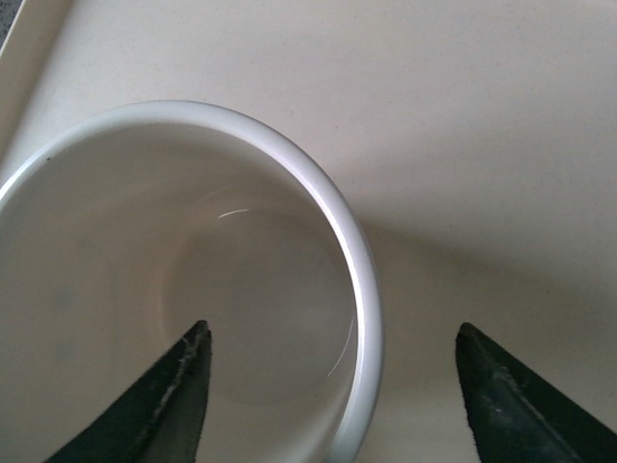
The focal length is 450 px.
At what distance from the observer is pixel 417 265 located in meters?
0.17

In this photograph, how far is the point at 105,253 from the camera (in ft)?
0.43

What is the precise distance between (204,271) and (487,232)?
107 millimetres

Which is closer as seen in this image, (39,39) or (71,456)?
(71,456)

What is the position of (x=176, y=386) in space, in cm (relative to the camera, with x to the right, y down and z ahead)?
(-2.3, 2.7, 7.6)

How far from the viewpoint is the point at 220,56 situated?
0.19m

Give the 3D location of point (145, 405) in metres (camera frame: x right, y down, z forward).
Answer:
(-0.026, 0.028, 0.070)

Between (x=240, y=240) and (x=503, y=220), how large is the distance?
0.322 feet

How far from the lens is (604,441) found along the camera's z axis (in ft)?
0.22

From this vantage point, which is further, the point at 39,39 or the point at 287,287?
the point at 39,39

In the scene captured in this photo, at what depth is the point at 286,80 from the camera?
0.601ft

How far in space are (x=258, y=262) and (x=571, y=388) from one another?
11.8cm

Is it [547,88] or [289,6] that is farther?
[289,6]

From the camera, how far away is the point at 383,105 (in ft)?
0.58

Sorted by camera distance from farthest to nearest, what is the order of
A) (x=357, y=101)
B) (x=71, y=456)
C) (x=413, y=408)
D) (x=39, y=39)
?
(x=39, y=39) > (x=357, y=101) > (x=413, y=408) > (x=71, y=456)

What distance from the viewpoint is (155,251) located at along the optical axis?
0.16m

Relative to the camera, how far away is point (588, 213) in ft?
0.52

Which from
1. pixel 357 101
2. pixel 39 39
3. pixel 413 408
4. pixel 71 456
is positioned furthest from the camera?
pixel 39 39

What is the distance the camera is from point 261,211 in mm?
175

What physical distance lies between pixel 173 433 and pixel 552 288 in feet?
0.45

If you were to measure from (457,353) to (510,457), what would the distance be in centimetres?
2.5

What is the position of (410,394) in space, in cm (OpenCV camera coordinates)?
(3.6, 5.7, 15.8)
